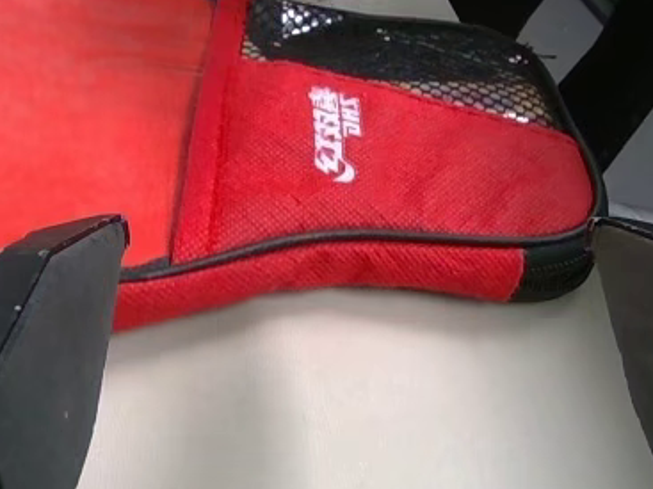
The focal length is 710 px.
closer to camera (pixel (335,233) vs pixel (442,120)) ... pixel (335,233)
range pixel (442,120) to pixel (335,233) ... 0.06 m
pixel (602,228) depth value ... 0.11 m
pixel (189,457) camera depth ... 0.17 m
range pixel (602,228) to pixel (24,297) ... 0.08 m
Euclidean distance pixel (189,457) to pixel (63,294) ... 0.11 m
depth at pixel (24,297) ... 0.07 m
